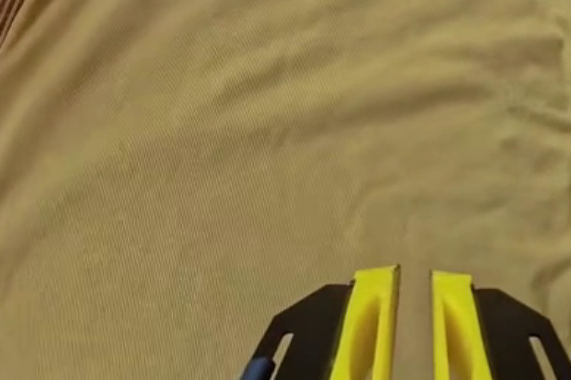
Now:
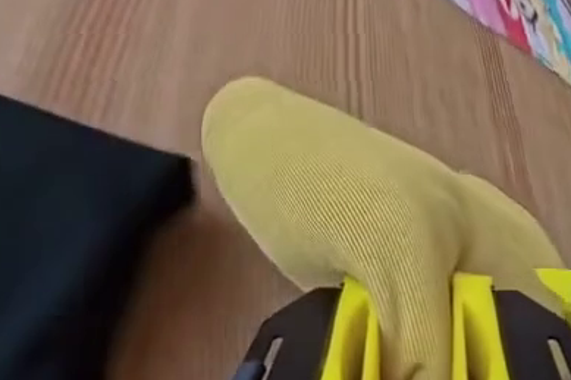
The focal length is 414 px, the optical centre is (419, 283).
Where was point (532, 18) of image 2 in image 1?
out of view
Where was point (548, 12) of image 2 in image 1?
out of view
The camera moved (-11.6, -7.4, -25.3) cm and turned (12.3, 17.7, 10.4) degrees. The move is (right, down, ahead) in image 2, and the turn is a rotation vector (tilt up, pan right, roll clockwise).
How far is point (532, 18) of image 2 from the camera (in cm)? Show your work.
Same point in image 1: out of view, so can't triangulate
Estimated depth ≈ 102.3 cm
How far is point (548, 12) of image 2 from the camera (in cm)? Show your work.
Same point in image 1: out of view, so can't triangulate
Estimated depth ≈ 113.1 cm
